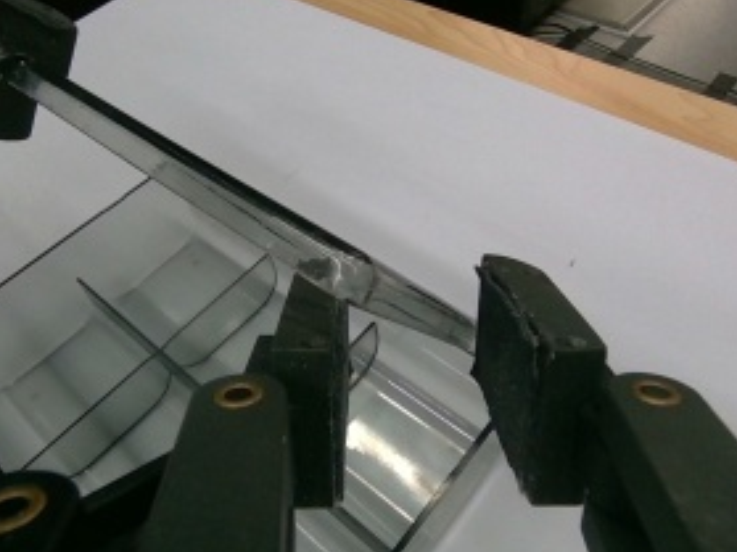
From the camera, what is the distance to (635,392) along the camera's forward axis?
70mm

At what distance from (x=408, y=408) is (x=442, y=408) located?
13 millimetres

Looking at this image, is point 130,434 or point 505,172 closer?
point 130,434

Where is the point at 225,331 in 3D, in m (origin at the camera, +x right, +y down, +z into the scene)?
(-0.062, 0.024, 0.252)

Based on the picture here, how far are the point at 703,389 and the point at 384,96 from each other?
0.24 metres

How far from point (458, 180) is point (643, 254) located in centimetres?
9.7

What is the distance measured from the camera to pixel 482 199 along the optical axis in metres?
0.29

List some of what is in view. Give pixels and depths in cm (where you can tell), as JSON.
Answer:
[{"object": "lid", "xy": [180, 170]}, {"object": "box", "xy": [91, 342], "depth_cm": 25.7}]

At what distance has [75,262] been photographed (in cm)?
24.3

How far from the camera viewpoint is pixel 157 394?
0.772ft

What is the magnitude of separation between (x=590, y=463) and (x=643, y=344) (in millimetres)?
174

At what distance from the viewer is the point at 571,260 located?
25.9cm

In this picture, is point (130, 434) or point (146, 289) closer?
point (130, 434)

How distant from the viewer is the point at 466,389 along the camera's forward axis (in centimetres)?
22.3

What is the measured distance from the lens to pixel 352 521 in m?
0.20

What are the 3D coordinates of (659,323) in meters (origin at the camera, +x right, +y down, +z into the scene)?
(0.120, 0.020, 0.233)

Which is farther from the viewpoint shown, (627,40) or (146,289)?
(627,40)

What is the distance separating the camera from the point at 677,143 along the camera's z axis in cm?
30.1
